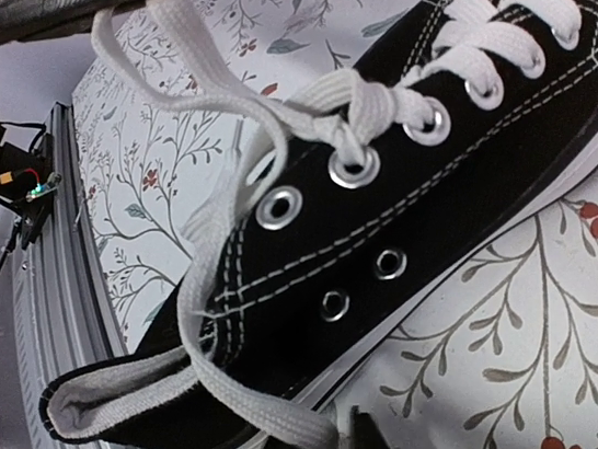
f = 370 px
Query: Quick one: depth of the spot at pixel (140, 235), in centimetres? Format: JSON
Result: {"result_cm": 20.8}
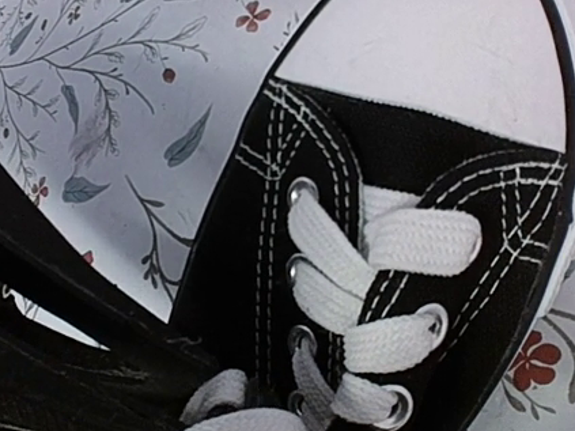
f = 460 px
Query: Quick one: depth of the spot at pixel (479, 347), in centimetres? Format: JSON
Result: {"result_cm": 8.1}
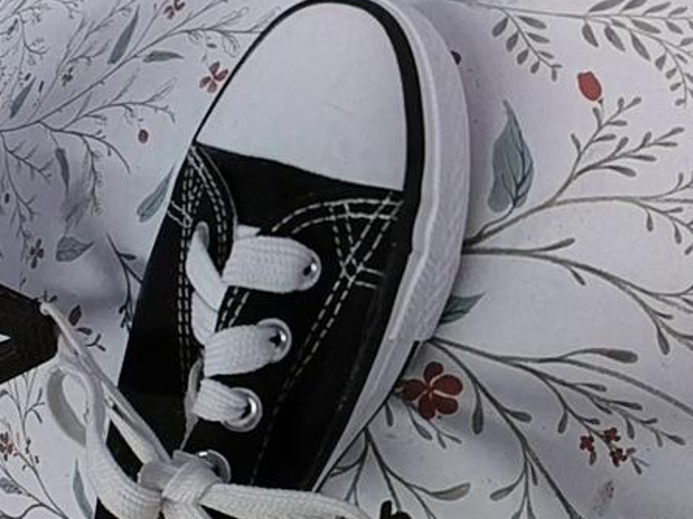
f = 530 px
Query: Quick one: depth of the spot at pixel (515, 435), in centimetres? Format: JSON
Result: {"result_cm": 12.3}
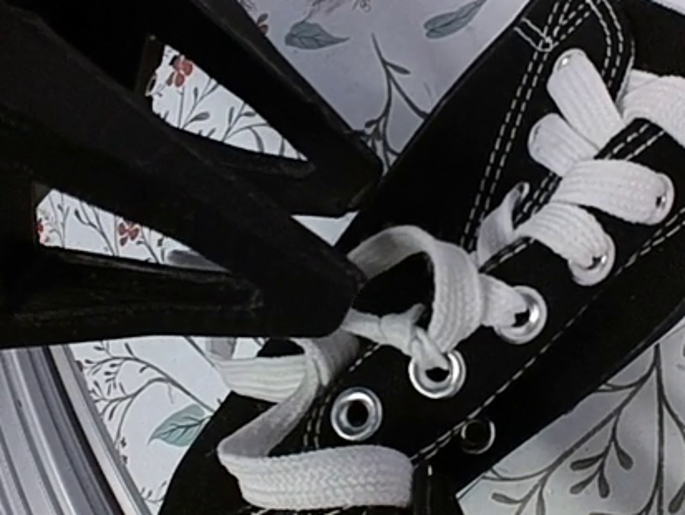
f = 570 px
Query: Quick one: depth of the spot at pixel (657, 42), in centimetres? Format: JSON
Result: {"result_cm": 9.7}
